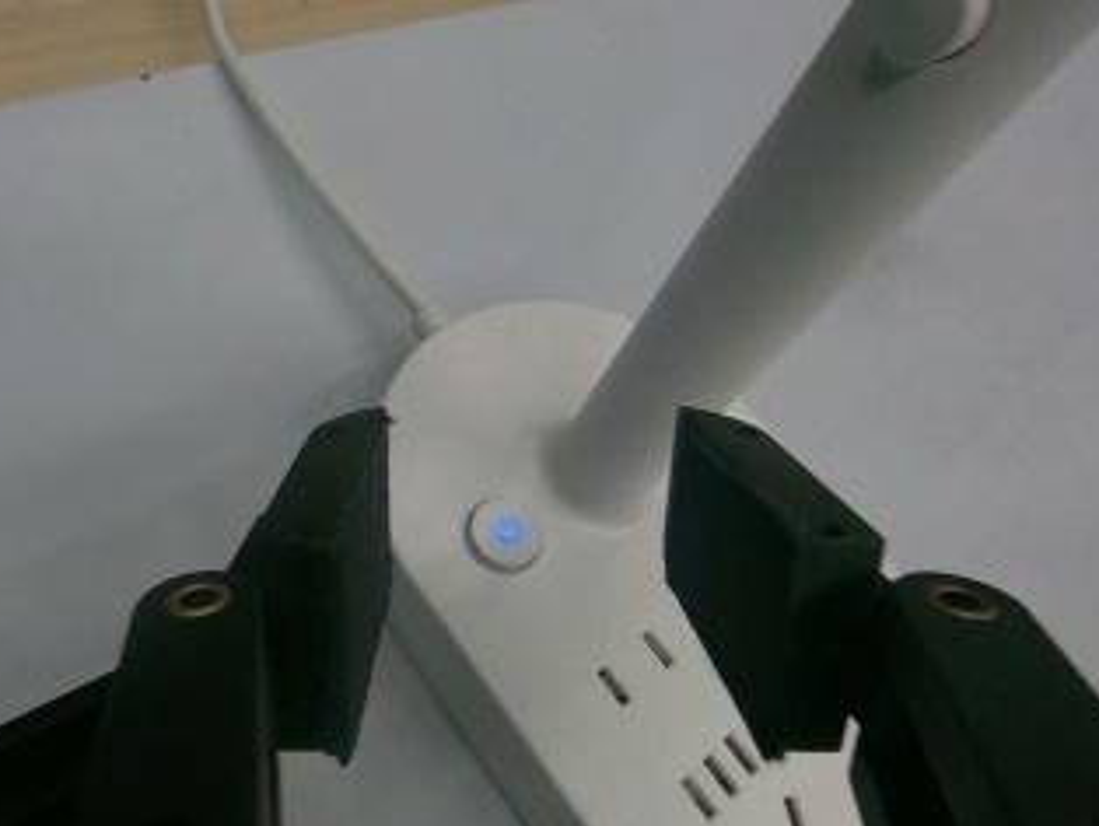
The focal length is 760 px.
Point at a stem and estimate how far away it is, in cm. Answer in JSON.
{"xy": [750, 246], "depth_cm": 10.4}
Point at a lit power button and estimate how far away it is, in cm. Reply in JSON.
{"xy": [509, 533], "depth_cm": 15.5}
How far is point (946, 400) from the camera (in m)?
0.257
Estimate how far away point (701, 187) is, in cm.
28.5
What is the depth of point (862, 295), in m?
0.275
